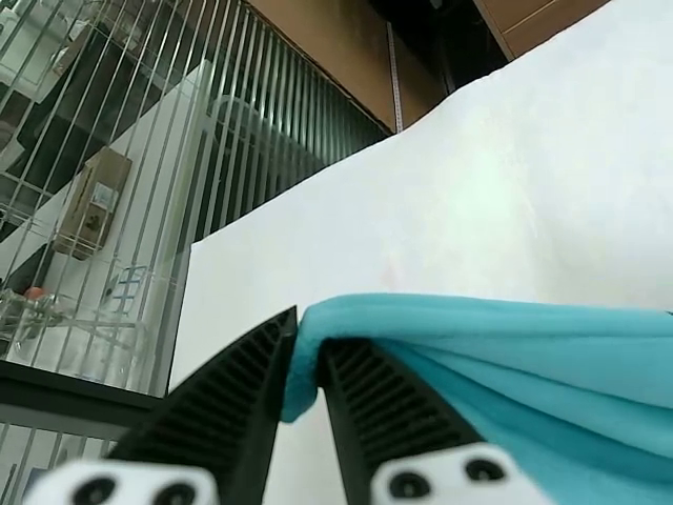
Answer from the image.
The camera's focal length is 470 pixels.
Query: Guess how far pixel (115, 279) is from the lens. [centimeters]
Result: 65.1cm.
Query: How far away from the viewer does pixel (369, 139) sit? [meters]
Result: Close to 1.261m.
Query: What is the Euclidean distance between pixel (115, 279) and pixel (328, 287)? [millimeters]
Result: That's roughly 373mm.
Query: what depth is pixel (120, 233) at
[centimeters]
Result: About 69.6cm from the camera.
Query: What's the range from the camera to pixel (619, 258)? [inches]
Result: 11.0in or so.
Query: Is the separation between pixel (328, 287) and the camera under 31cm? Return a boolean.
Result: false
